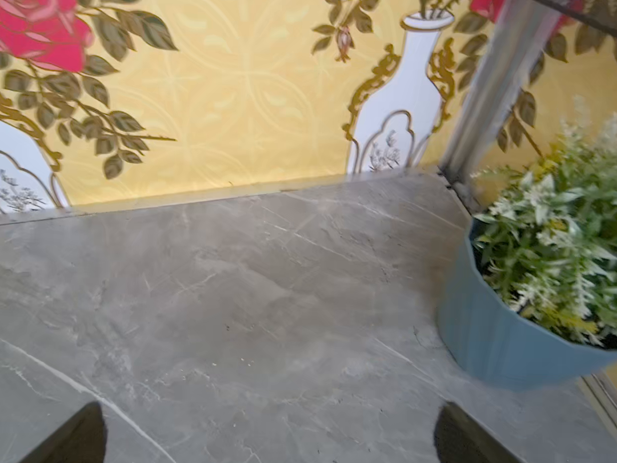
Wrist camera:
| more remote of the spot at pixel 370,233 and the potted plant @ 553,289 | The spot at pixel 370,233 |
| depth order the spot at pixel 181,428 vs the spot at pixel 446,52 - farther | The spot at pixel 446,52 |
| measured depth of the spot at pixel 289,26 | 373 millimetres |
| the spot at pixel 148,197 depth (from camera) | 473 millimetres |
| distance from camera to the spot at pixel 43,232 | 404 millimetres |
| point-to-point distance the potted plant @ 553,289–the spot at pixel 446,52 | 304 millimetres |
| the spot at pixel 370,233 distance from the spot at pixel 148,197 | 320 millimetres |
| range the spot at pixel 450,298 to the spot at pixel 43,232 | 488 millimetres |
